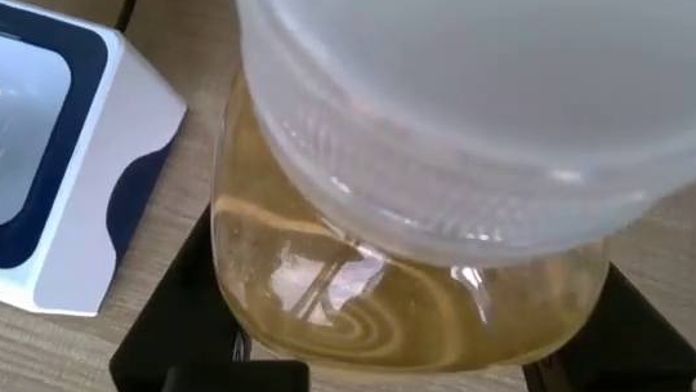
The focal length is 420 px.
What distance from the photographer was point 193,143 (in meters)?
0.203

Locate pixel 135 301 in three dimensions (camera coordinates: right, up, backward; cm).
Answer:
(-9.5, -4.7, -18.5)

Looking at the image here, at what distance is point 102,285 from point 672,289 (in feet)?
0.816

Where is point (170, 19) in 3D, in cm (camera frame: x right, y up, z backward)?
(-9.5, 9.4, -21.8)

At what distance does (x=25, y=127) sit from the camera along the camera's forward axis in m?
0.141

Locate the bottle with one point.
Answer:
[410, 286]

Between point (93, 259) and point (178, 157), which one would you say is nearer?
point (93, 259)

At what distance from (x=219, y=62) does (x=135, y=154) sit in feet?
0.243

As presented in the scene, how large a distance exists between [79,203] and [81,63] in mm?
48

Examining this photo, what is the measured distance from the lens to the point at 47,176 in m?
0.135

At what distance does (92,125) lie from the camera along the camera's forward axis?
13.7cm

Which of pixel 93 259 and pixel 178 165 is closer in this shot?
pixel 93 259

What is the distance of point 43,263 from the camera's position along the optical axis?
133 millimetres

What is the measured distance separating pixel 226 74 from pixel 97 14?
0.267 ft

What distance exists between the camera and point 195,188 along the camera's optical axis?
0.198 metres

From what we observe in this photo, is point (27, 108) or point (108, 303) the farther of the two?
point (108, 303)

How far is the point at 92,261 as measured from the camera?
0.158 m

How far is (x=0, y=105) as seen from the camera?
0.142 m
